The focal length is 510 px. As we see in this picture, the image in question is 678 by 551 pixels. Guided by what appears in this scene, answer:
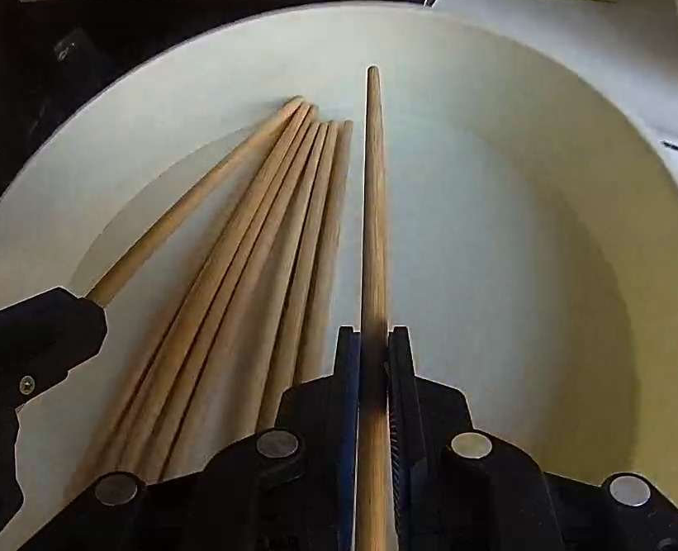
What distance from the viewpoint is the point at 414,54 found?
0.196 meters

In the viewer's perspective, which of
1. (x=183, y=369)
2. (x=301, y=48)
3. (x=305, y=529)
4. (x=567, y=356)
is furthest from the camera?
(x=301, y=48)

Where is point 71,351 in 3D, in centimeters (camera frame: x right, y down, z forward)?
(-7.4, 2.2, 12.6)

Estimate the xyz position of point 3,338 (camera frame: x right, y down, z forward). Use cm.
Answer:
(-8.9, 1.9, 11.3)

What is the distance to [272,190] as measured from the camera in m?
0.222

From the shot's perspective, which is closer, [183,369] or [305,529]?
[305,529]

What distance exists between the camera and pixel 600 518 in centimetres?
6.4

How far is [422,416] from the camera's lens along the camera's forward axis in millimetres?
91

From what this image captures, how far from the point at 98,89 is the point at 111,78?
0.025 meters

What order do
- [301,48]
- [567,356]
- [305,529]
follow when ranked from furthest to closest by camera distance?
[301,48] → [567,356] → [305,529]

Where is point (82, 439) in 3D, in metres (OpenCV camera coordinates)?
(-0.113, 0.074, 0.195)

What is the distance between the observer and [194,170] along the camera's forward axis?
247mm

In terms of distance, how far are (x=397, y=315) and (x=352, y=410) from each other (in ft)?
0.313

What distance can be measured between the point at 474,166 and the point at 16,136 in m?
0.249

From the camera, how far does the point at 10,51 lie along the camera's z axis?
0.224m

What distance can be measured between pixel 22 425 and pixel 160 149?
156mm

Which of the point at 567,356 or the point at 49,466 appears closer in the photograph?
the point at 567,356

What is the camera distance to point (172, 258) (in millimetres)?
224

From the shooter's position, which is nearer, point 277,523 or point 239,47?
point 277,523

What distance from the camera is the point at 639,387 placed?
0.491ft

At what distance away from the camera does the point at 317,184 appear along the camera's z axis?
21.8cm

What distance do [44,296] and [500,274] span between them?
157 mm

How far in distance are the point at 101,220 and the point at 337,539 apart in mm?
224
